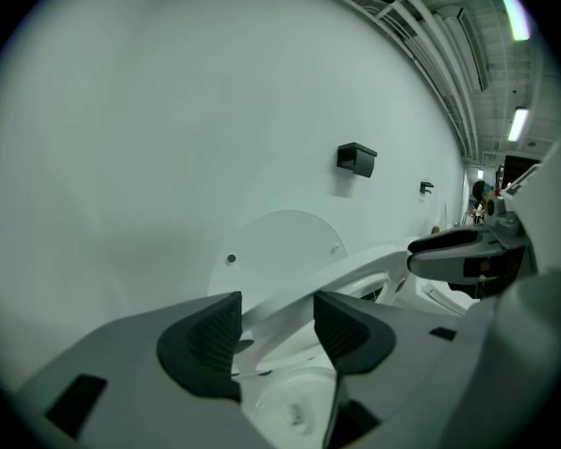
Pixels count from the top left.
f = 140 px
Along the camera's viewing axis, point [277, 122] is 47 centimeters out.
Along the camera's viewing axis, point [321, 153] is 57 centimeters out.
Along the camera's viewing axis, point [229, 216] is 51 centimeters out.
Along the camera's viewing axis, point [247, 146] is 46 centimeters out.
